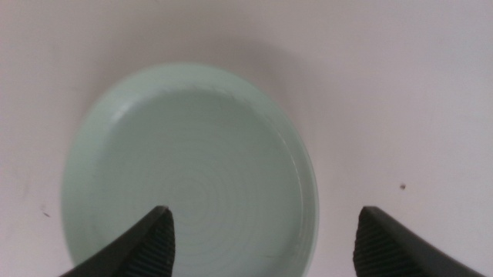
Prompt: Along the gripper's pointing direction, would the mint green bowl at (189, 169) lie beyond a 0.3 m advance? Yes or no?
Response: no

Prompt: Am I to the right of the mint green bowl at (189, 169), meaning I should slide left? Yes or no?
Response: yes

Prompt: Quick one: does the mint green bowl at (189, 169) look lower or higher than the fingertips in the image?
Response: higher

